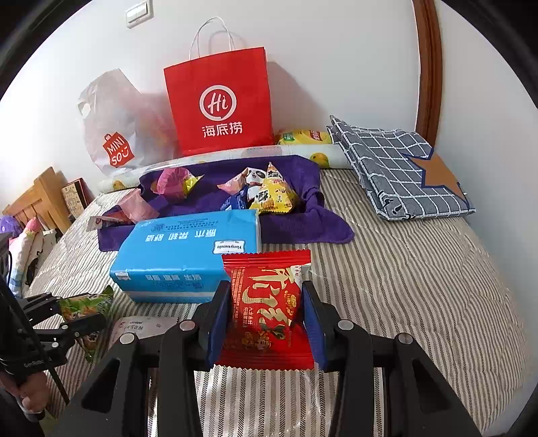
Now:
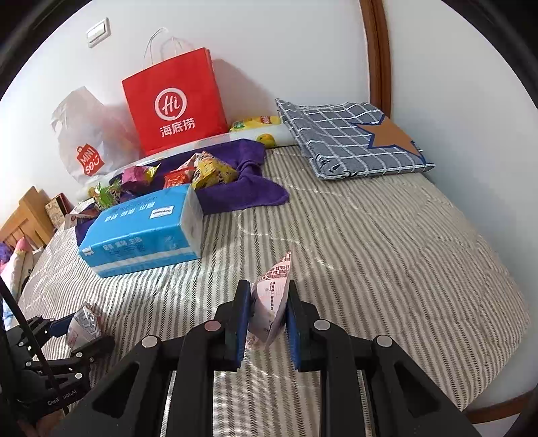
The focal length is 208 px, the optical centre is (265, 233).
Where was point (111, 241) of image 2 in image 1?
[158, 272]
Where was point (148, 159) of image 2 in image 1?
[186, 160]
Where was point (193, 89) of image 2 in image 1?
[245, 91]
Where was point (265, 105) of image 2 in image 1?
[313, 117]
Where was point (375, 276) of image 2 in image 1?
[432, 331]
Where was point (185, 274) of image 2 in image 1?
hidden
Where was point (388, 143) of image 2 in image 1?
[438, 182]
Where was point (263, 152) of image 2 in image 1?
[318, 174]
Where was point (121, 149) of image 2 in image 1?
[154, 143]
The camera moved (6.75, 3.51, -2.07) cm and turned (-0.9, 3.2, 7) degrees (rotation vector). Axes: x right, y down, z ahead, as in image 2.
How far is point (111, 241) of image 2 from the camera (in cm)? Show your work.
In image 1: (158, 272)
Lens distortion: too large to triangulate
Depth ≈ 17.8 cm
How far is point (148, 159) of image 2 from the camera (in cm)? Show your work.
In image 1: (186, 160)
Lens distortion: too large to triangulate
Depth ≈ 42.0 cm
